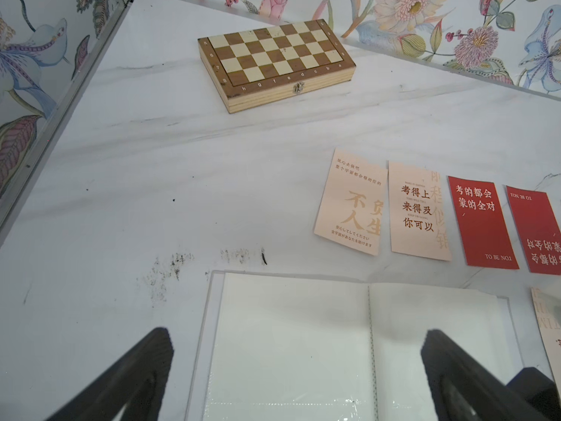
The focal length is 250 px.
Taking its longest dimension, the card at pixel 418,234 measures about 14.1 cm.
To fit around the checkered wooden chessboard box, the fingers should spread 12.7 cm.
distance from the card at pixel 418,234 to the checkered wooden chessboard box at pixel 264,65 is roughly 34.0 cm
